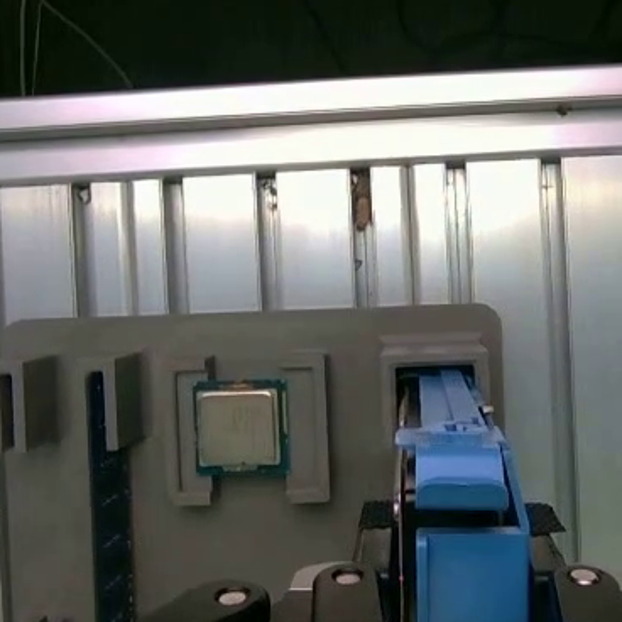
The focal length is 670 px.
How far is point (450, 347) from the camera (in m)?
0.254
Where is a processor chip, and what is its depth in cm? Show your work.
Location: (237, 414)
Edge pixels: (239, 383), (242, 472)
Size in pixels = sqrt((242 - 239)^2 + (472 - 383)^2) = 89 px
True size ≈ 3.5 cm
Distance from the camera = focal length * true size / size in pixels = 670 * 3.5 / 89 = 26.3 cm
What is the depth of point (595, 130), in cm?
28.0
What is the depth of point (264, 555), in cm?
27.3
